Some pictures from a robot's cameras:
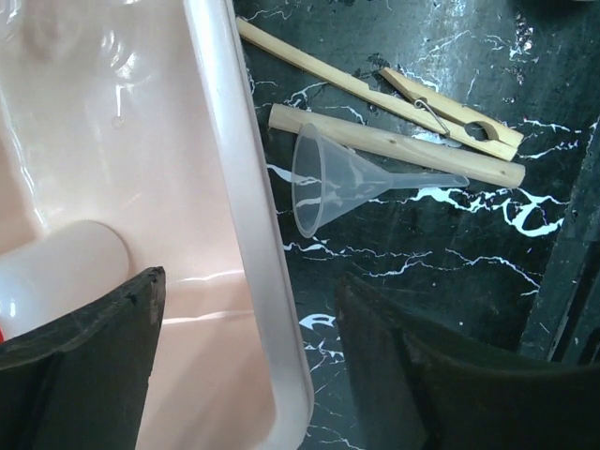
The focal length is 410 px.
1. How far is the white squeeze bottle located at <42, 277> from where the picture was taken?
The white squeeze bottle located at <42, 277> sits about 189 mm away.
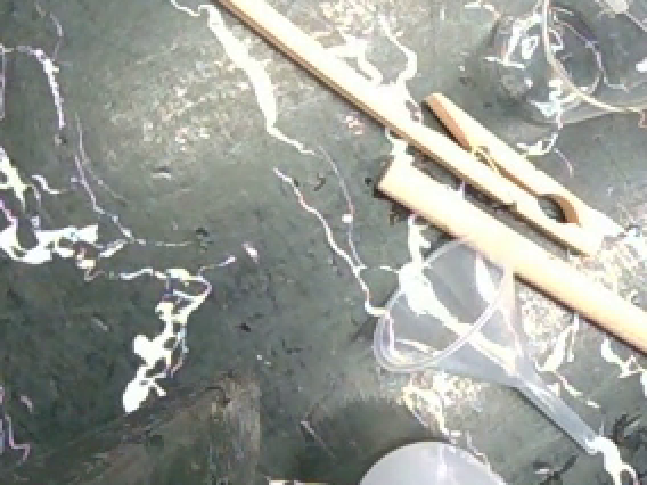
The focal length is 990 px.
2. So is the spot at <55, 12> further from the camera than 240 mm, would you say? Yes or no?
Yes.
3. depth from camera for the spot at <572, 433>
Roughly 394 mm.
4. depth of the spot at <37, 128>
I'd estimate 373 mm.
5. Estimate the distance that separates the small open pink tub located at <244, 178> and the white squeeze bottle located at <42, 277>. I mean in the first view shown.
Straight line: 134 mm.
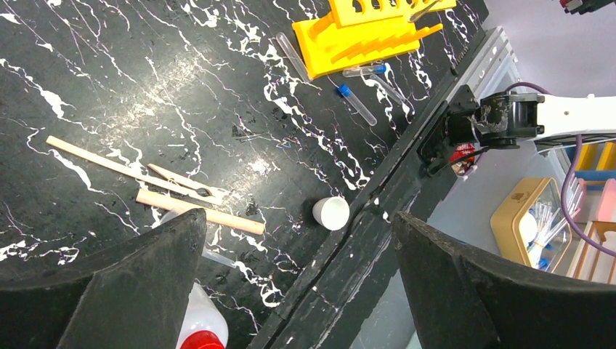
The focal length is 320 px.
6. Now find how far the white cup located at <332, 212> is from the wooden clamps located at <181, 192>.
191 mm or so.
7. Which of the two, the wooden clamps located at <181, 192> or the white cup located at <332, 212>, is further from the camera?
The white cup is further.
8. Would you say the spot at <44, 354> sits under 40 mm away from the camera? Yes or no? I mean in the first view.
No.
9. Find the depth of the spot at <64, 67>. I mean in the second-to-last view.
It's roughly 374 mm from the lens.
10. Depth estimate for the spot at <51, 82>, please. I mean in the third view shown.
I'd say 302 mm.
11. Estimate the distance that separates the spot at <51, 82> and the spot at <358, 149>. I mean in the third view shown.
Estimated: 385 mm.
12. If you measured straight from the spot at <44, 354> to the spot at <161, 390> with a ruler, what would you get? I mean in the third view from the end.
It comes to 157 mm.
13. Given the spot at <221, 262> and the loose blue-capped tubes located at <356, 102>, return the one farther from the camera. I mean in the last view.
Looks like the loose blue-capped tubes located at <356, 102>.
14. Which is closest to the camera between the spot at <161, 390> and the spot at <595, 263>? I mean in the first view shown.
Looks like the spot at <161, 390>.
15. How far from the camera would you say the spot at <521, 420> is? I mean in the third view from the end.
Its depth is about 55 mm.
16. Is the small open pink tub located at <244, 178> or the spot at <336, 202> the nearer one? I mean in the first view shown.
That's the small open pink tub located at <244, 178>.
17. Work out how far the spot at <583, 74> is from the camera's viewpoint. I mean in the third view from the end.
Approximately 245 mm.
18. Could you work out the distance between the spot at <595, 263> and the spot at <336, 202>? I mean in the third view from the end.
168 mm or so.
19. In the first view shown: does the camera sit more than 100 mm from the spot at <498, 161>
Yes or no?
Yes.
